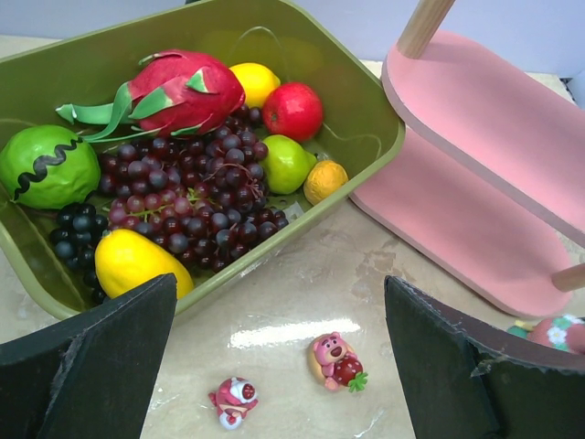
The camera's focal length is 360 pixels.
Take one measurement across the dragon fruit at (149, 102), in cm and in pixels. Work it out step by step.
Actual span ≈ 8.7 cm
Opposite edges: (146, 57), (152, 134)
Apparent span = √((152 − 146)² + (134 − 57)²) = 77 px
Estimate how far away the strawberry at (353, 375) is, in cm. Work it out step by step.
Actual span ≈ 3.9 cm
Opposite edges: (335, 362), (366, 384)
Apparent span = √((366 − 335)² + (384 − 362)²) = 38 px
Depth = focal length × actual span / apparent span = 360 × 3.9 / 38 = 36.9 cm
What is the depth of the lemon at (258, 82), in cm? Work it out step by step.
Actual span ≈ 5.4 cm
Opposite edges: (249, 62), (265, 98)
Apparent span = √((265 − 249)² + (98 − 62)²) = 39 px
Depth = focal length × actual span / apparent span = 360 × 5.4 / 39 = 49.8 cm
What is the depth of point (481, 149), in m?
0.353
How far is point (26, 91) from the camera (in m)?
0.338
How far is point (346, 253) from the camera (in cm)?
48.8
